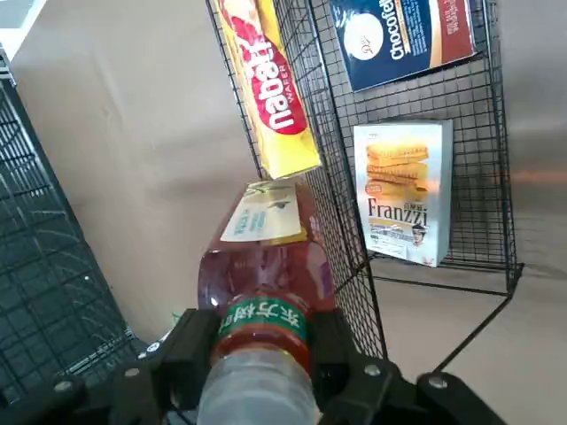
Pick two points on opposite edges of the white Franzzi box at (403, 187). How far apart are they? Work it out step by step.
True size ≈ 15.7 cm
Edge pixels: (403, 121), (403, 258)
Apparent size = 258 - 121 = 137 px
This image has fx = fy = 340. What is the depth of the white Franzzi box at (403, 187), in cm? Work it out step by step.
Depth = focal length × true size / apparent size = 340 × 15.7 / 137 = 39.0 cm
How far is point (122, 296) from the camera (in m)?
1.455
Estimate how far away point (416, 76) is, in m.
0.359
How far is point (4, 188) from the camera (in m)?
1.288
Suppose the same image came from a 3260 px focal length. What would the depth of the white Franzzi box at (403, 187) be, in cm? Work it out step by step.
Depth = focal length × true size / apparent size = 3260 × 15.7 / 137 = 373.6 cm
